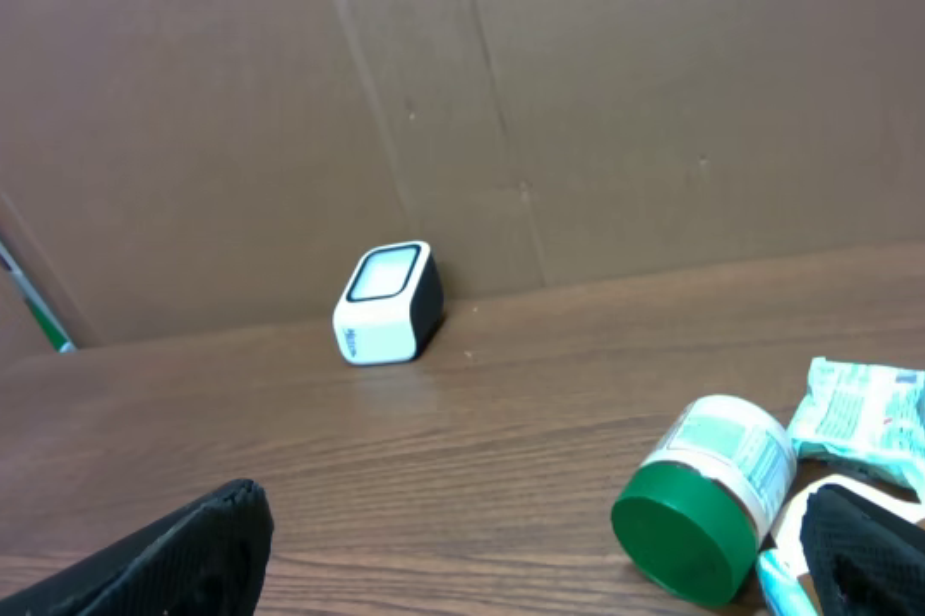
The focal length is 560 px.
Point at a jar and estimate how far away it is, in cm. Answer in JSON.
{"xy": [704, 493], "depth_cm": 24.6}
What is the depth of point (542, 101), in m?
0.567
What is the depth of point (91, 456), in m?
0.543
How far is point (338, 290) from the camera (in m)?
0.735
